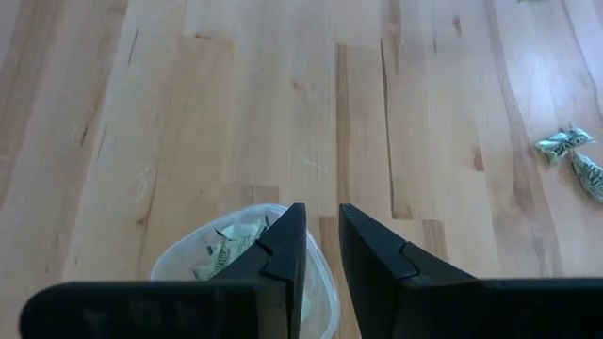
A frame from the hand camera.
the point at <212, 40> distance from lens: 25.4 centimeters
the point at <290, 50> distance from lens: 26.4 centimeters
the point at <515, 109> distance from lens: 28.6 centimeters
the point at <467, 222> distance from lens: 24.4 centimeters
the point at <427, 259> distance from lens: 6.9 centimeters
